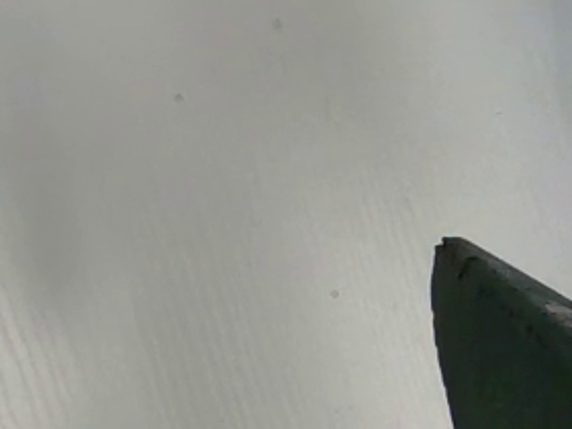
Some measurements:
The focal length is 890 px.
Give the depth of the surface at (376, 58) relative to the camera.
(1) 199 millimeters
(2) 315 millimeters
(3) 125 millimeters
2

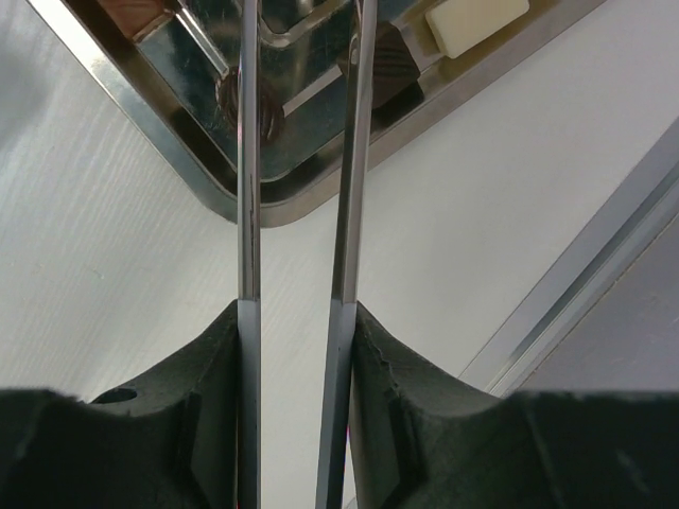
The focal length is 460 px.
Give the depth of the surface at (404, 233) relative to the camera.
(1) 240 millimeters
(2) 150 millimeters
1

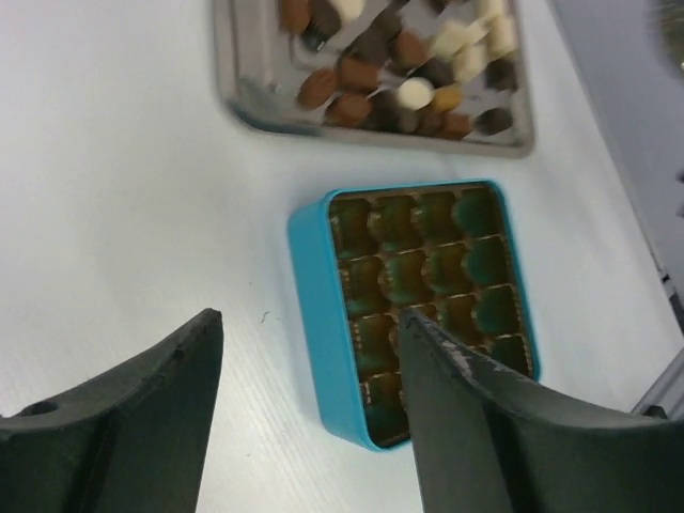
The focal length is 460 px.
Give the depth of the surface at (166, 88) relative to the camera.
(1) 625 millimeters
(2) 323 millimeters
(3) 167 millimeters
2

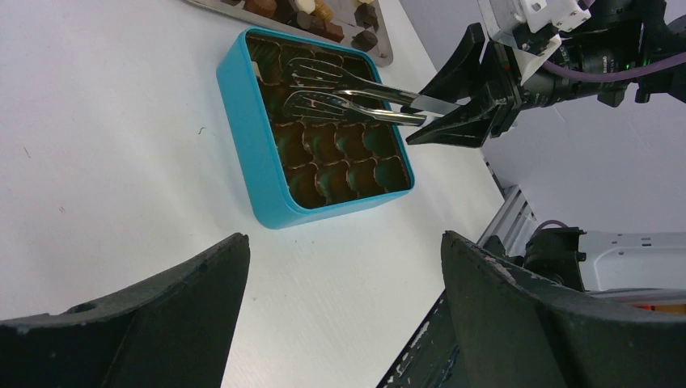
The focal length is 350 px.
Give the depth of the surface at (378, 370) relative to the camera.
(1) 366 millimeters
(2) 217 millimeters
1

